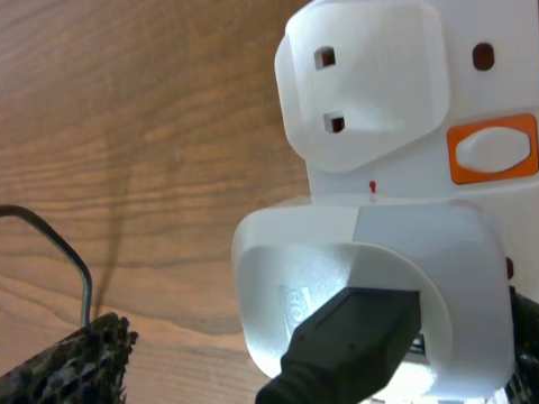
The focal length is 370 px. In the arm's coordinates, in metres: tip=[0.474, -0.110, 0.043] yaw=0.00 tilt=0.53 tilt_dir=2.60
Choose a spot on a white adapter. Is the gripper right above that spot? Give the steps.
White adapter: pixel (411, 85)
Where the gripper would land: (293, 334)
Gap right in the picture ≈ 0.023 m
Gap up in the picture ≈ 0.064 m
Picture right, in the arm's axes = (cos(yaw), sin(yaw)) = (cos(0.00), sin(0.00)) = (1.000, 0.000)
Picture up, in the arm's axes = (-sin(yaw), cos(yaw)) = (0.000, 1.000)
Move = gap right · picture right + gap up · picture up = 0.023 · (1.000, 0.000) + 0.064 · (0.000, 1.000) = (0.023, 0.064) m
Target = tip + move = (0.474, -0.110) + (0.023, 0.064) = (0.497, -0.046) m
Length of the move = √(0.023² + 0.064²) = 0.068 m
Lined up (within 0.02 m)? 0.068 ≥ 0.02, so no
